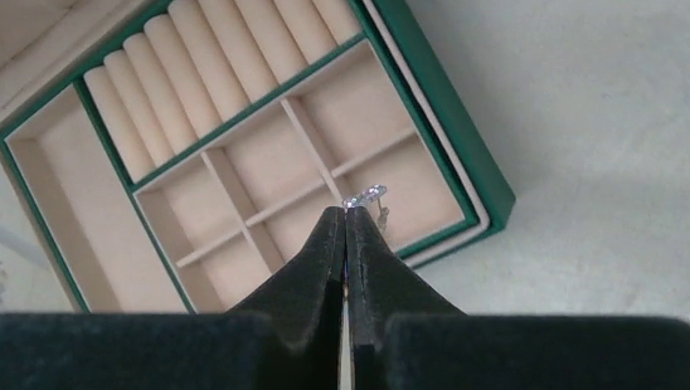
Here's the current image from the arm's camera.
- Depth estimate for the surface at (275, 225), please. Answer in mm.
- Roughly 263 mm
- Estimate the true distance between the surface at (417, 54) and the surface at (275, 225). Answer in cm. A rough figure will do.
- Roughly 10 cm
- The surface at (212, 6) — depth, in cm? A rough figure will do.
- Roughly 24 cm
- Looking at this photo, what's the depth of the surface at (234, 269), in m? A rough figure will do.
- Roughly 0.28 m
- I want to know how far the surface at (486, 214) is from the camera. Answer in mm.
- Roughly 212 mm
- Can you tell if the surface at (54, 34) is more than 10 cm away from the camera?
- Yes
